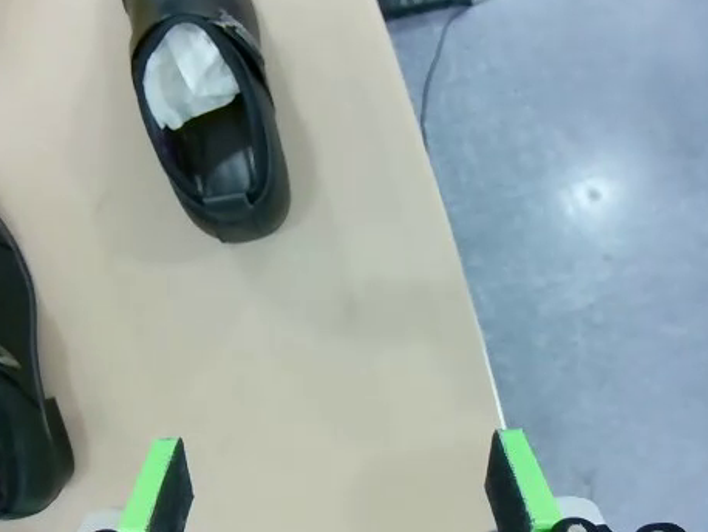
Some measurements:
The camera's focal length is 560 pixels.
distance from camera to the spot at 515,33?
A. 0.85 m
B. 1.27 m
B

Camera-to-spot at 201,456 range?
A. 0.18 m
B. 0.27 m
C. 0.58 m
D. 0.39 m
D

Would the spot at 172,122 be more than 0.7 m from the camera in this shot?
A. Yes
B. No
B

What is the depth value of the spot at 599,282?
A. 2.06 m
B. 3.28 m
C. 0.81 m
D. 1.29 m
D

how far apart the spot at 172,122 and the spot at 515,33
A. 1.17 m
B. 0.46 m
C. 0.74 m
A

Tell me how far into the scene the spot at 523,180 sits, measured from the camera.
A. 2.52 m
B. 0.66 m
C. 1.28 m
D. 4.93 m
C

